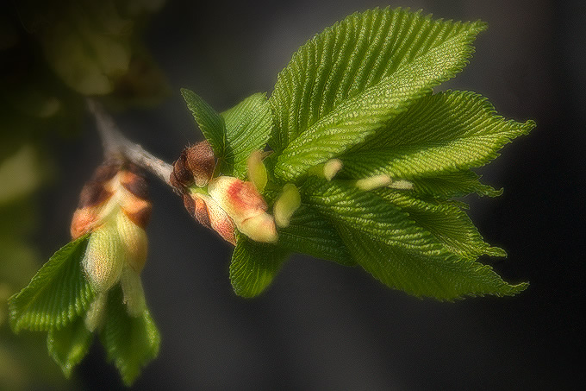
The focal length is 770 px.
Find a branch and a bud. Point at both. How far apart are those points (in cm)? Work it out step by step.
Branch: pixel (126, 145), depth ≈ 11.5 cm
Bud: pixel (114, 236), depth ≈ 9.5 cm
Difference across the image ≈ 1.3 cm
Depth difference = 11.5 − 9.5 = 2.0 cm
Distance = √(difference across the image² + depth difference²) = √(1.3² + 2.0²) = 2.4 cm
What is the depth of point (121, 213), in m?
0.10
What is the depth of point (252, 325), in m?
0.14
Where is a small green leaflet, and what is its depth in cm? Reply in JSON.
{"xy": [128, 337], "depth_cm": 10.5}
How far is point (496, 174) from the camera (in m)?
0.13
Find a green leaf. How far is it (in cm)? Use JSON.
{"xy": [359, 81], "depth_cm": 8.6}
